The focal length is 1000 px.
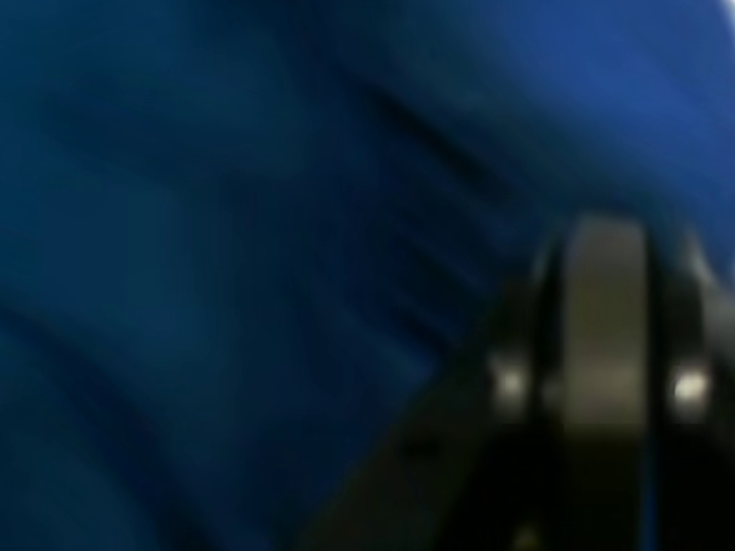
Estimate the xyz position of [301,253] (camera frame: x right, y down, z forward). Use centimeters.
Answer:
(-1.0, -0.3, 17.7)

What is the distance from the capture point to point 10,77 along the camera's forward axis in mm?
185

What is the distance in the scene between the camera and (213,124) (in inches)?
7.05

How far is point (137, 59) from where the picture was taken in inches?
7.14

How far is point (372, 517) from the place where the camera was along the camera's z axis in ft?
0.255

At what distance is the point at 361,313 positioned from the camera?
176 millimetres

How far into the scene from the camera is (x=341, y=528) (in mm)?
77

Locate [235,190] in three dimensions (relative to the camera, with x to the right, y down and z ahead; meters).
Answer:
(-0.020, -0.014, 0.178)

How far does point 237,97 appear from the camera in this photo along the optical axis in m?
0.179

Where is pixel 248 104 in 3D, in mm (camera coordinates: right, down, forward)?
(-18, -28, 178)

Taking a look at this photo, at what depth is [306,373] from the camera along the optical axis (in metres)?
0.176

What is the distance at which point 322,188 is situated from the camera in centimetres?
17.7
